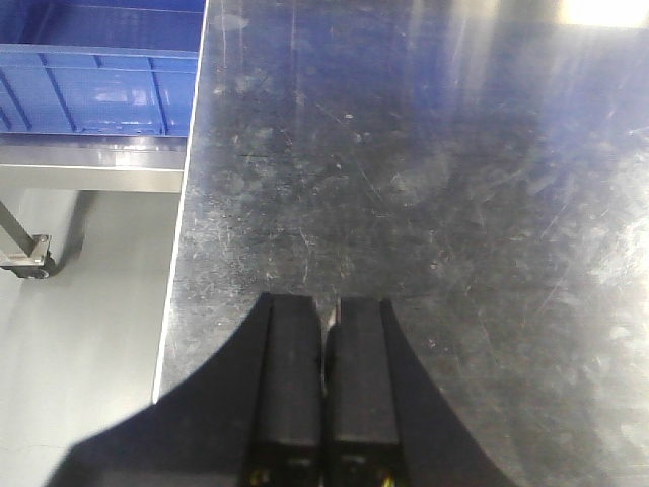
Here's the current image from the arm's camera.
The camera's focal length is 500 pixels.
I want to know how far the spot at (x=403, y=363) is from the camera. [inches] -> 3.6 in.
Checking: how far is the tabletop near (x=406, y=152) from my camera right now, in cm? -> 29.8 cm.
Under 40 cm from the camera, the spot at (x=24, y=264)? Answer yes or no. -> No.
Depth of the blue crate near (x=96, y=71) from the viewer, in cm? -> 67.6 cm.
